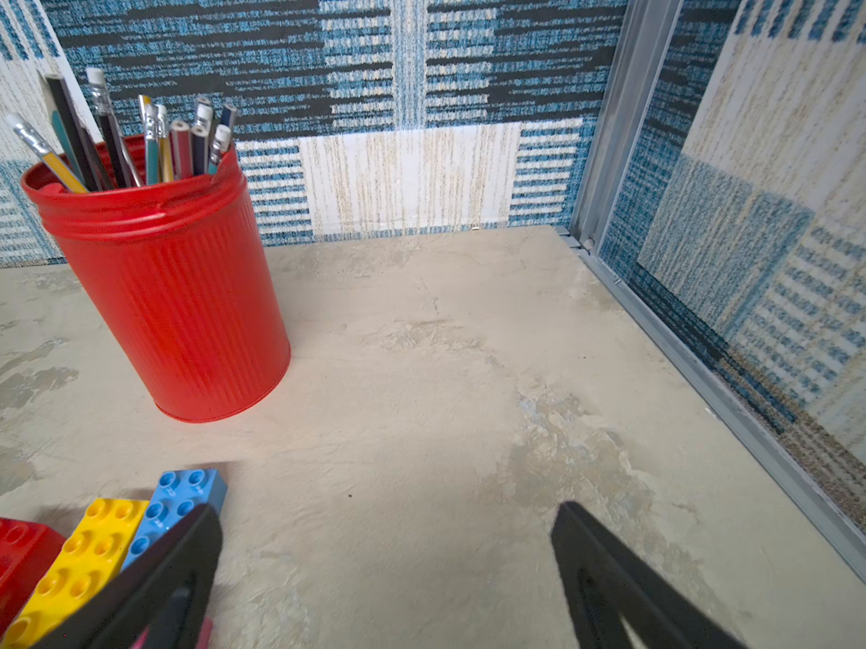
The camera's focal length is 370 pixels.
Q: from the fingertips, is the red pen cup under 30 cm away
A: yes
